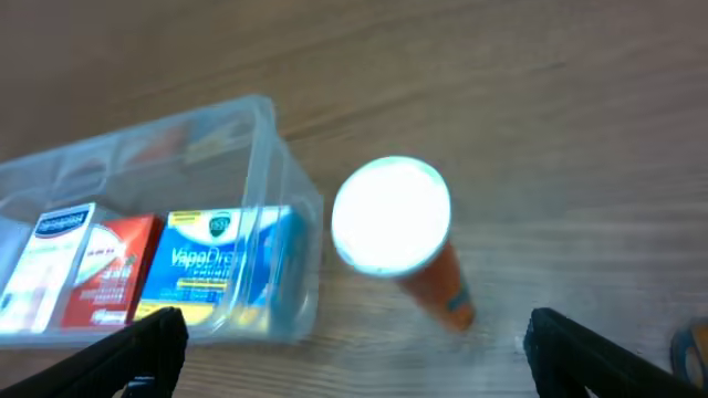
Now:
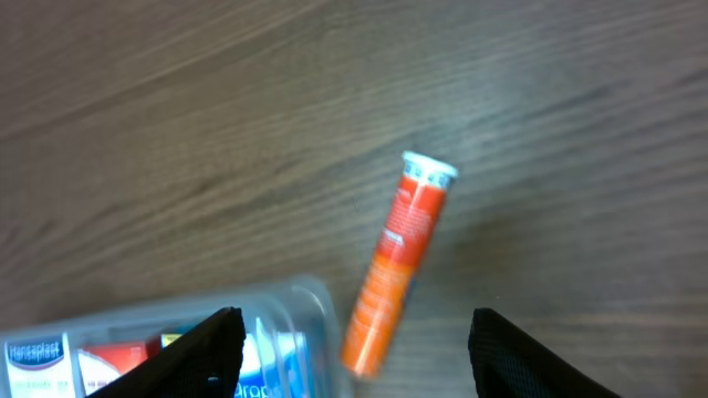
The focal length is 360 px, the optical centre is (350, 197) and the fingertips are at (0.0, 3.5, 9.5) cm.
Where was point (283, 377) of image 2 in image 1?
[255, 243]
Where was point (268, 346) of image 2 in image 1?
[249, 217]
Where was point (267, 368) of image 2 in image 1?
[242, 236]
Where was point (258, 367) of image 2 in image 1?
[235, 235]
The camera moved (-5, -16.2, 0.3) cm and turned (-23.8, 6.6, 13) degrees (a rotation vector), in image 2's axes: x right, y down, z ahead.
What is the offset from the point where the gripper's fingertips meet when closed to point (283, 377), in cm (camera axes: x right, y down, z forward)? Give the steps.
Same point in image 1: (255, 243)
Lens distortion: small
Corrected for the turn = (255, 243) rotated by (23.8, -6.6, -13) degrees = (202, 117)
Parallax in y = 117 - 377 = -260 px
Pixels from centre = 117 - 197 = -80 px
Depth = (focal length × move down - pixels from centre × move ahead) / parallax = (360 × (-16.2) - (-80) × 0.3) / (-260) = (-5832 - (-24)) / (-260) = -5808 / (-260) = 22.3 cm
Right of the camera = (x - centre x) × depth / focal length = (283 - 350) × 22.3 / 360 = -4.2 cm
Down from the camera = (y - centre y) × depth / focal length = (377 - 197) × 22.3 / 360 = 11.2 cm
Offset = (right, down, depth) - fingertips = (-4.2, 11.2, 22.3) - (0.0, 3.5, 9.5) = (-4.2, 7.7, 12.8) cm
Between the fingers? no
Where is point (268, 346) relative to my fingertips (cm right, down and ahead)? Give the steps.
Same point in image 1: (249, 217)
Lens distortion: small
Corrected for the turn = (249, 217) rotated by (23.8, -6.6, -13) degrees = (185, 91)
Parallax in y = 91 - 346 = -255 px
Pixels from centre = 91 - 197 = -106 px
Depth = (focal length × move down - pixels from centre × move ahead) / parallax = (360 × (-16.2) - (-106) × 0.3) / (-255) = (-5832 - (-31.8)) / (-255) = -5800.2 / (-255) = 22.7 cm
Right of the camera = (x - centre x) × depth / focal length = (268 - 350) × 22.7 / 360 = -5.2 cm
Down from the camera = (y - centre y) × depth / focal length = (346 - 197) × 22.7 / 360 = 9.4 cm
Offset = (right, down, depth) - fingertips = (-5.2, 9.4, 22.7) - (0.0, 3.5, 9.5) = (-5.2, 5.9, 13.2) cm
Between the fingers? no
